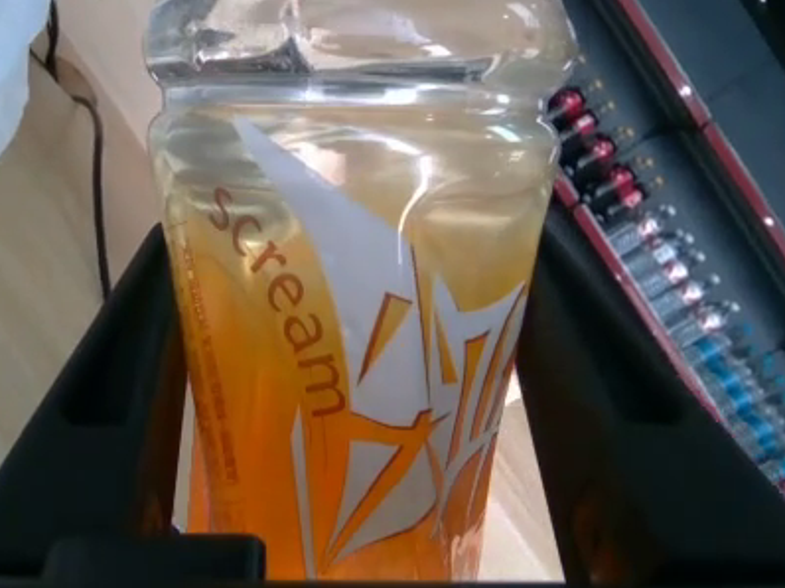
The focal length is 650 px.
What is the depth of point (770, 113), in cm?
175.8
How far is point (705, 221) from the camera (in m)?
1.860
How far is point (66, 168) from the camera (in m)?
0.376
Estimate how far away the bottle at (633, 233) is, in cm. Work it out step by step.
Physical size ≈ 19.0 cm
Opposite edges: (610, 246), (675, 213)
Size in pixels = √((675 - 610)² + (246 - 213)²) = 73 px
Depth = focal length × physical size / size in pixels = 650 × 19.0 / 73 = 169.2 cm
